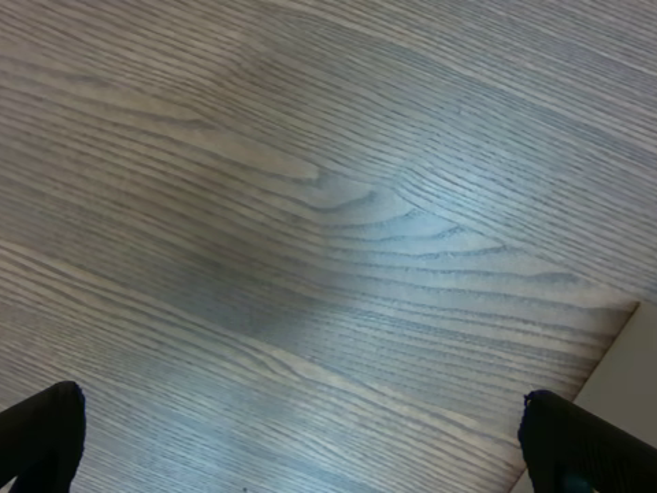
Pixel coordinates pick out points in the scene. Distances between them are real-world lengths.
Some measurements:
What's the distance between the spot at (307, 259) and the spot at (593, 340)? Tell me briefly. About 8.0in, straight-line.
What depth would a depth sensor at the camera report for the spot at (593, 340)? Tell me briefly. 12.2in, roughly.
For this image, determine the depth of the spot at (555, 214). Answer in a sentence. The spot at (555, 214) sits about 11.8in away.
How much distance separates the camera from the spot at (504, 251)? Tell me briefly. Maybe 11.8in.
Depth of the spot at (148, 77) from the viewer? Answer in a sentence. I'd estimate 11.0in.
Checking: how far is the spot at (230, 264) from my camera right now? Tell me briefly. Maybe 11.6in.
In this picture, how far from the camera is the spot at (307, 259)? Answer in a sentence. It's about 11.7in away.
